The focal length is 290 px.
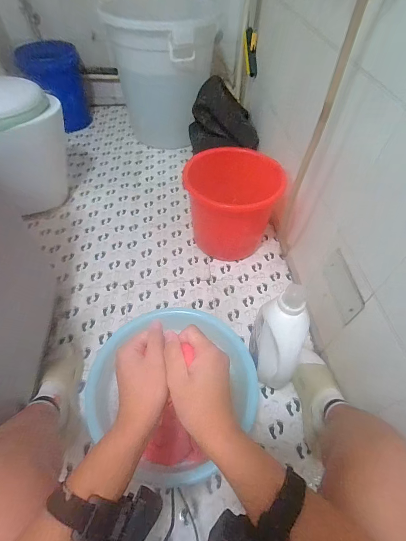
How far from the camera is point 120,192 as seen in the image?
1.363 metres

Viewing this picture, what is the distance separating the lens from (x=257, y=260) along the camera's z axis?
3.675 ft

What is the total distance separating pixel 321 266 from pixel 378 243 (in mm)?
236

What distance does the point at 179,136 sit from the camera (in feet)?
5.299

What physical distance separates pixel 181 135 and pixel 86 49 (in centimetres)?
72.8

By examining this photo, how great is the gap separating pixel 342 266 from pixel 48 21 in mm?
1855

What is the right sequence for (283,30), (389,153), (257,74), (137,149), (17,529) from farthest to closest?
(137,149), (257,74), (283,30), (389,153), (17,529)

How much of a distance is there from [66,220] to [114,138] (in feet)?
2.127

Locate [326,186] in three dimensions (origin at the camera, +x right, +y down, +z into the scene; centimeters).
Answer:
(33.8, -23.2, 79.8)

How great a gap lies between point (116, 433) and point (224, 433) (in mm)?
114

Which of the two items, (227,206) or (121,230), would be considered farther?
(121,230)

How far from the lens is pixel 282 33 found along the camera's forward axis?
1.099 metres

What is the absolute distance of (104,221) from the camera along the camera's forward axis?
1.236 m

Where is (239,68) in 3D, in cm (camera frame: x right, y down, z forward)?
(18.6, -104.5, 150.2)

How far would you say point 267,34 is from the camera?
1.216m

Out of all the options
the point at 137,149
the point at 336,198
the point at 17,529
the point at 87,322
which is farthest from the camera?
the point at 137,149

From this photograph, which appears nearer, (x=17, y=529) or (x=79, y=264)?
(x=17, y=529)

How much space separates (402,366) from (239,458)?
0.426 meters

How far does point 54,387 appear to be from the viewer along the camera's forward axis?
29.30 inches

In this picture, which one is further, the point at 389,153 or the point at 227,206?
the point at 227,206

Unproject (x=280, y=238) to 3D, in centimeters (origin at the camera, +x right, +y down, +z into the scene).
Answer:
(30.5, -12.5, 115.0)

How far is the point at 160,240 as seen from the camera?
117.1 centimetres

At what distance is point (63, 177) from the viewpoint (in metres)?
1.234
